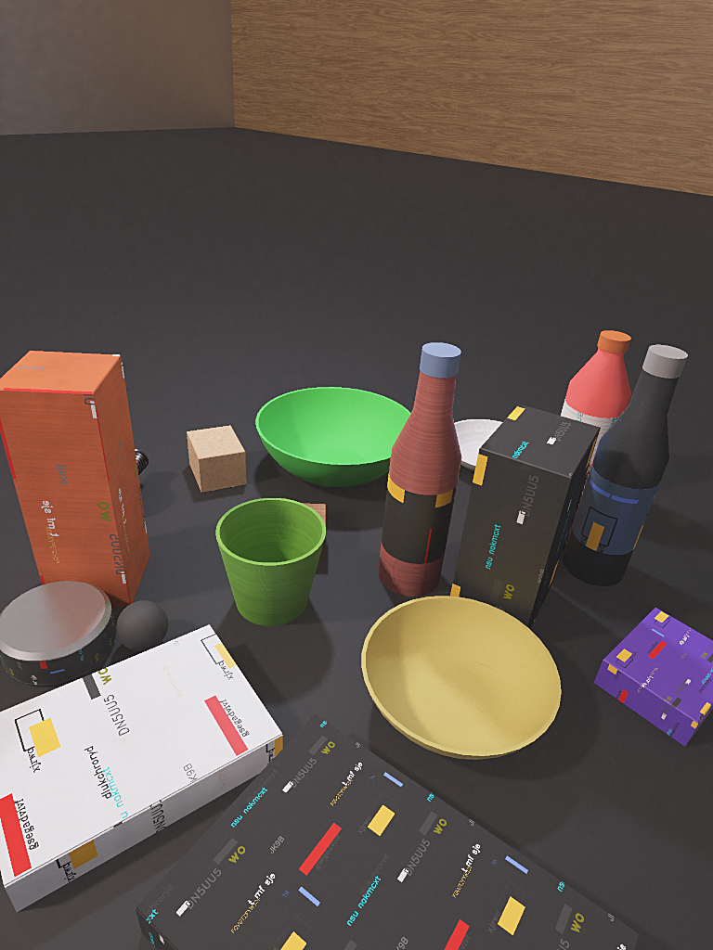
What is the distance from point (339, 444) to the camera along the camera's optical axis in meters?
0.80

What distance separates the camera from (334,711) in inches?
18.85

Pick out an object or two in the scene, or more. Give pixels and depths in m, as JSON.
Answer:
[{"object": "bowl", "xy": [460, 677], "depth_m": 0.508}]

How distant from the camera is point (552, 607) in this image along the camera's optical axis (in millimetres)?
589

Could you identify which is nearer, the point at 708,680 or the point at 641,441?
the point at 708,680

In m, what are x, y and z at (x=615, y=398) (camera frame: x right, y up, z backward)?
(0.269, 0.079, -0.656)

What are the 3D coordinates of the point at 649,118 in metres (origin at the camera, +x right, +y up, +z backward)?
(1.418, 1.728, -3.062)

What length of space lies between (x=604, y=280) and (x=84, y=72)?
330.7 cm

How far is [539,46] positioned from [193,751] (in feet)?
12.41

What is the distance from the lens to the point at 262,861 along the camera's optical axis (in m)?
0.36

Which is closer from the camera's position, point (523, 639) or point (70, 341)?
point (523, 639)

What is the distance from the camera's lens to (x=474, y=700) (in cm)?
49.0

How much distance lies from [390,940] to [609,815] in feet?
0.59

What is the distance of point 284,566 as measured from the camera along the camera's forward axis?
495 mm

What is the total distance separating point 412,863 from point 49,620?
31.8 cm

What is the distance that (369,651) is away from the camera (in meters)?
0.48

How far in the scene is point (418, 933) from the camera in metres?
0.33

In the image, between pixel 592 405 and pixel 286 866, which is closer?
pixel 286 866
